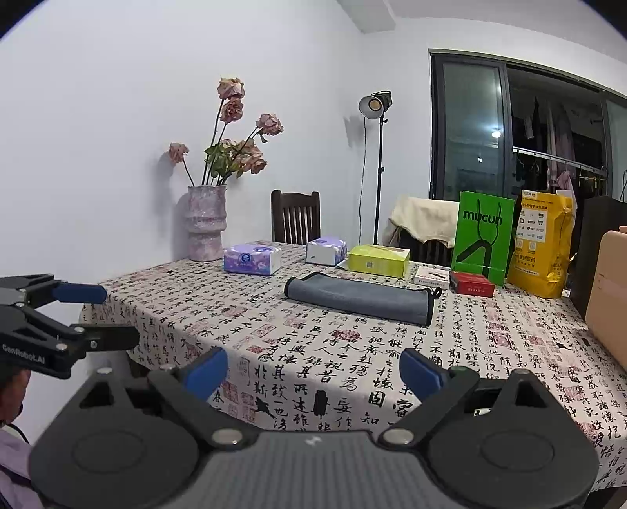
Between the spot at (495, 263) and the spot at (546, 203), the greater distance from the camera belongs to the spot at (495, 263).
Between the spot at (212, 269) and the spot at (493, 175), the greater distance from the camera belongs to the spot at (493, 175).
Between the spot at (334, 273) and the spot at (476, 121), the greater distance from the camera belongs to the spot at (476, 121).
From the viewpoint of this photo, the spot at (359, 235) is 87.0 inches away.
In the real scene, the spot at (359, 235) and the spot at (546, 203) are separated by 64.1 inches, point to point.
